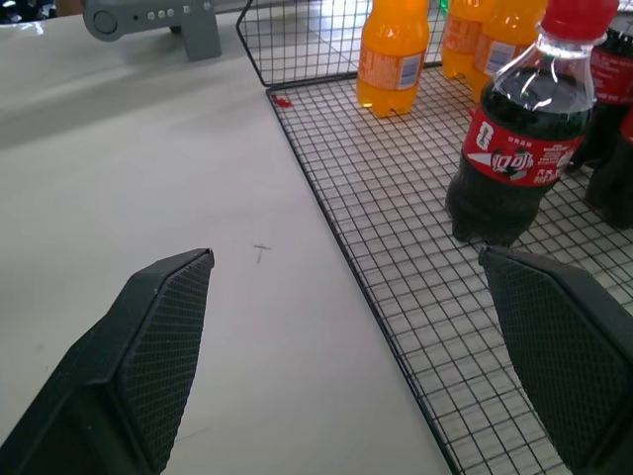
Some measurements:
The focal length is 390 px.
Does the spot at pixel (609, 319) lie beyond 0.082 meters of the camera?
Nope.
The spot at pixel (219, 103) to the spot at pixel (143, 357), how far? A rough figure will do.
~0.39 meters.
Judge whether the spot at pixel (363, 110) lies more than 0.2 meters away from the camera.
Yep.
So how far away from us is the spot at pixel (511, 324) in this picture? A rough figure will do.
~0.09 meters.
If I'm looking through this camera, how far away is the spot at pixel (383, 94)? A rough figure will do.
~0.38 meters.
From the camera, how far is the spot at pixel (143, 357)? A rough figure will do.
~0.06 meters.
